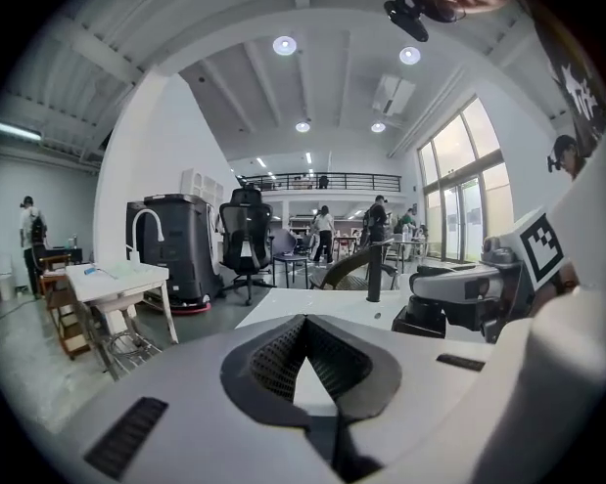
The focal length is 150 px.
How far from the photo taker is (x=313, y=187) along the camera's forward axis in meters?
6.134

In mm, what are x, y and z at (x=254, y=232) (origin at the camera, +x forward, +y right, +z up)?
(1429, -488, 98)

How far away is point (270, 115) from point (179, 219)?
6529 mm

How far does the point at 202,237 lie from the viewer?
3.963 feet

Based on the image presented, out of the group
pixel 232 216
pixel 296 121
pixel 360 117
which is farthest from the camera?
pixel 296 121

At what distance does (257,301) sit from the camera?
1.422m

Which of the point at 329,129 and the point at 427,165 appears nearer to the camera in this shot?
the point at 427,165

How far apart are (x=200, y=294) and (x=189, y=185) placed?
2052mm

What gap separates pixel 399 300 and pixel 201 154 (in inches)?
145.84

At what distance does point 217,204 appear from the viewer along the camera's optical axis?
285.8 cm

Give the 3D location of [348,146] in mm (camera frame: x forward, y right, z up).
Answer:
(5514, 1908, 4101)

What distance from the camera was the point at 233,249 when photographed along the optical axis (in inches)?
54.64

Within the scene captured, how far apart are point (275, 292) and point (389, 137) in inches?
302.33

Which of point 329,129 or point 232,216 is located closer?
point 232,216

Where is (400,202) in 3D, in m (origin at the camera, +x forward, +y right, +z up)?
(5.451, 4.119, 1.665)

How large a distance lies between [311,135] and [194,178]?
528.5 centimetres

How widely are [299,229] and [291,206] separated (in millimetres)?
1132

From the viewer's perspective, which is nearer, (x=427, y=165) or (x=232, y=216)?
(x=232, y=216)

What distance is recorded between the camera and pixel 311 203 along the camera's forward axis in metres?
6.174

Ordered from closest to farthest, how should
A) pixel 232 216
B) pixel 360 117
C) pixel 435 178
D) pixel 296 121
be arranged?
1. pixel 232 216
2. pixel 435 178
3. pixel 360 117
4. pixel 296 121

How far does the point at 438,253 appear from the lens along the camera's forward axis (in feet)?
12.705

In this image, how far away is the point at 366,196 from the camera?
222.82 inches

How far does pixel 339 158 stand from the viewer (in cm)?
575.1
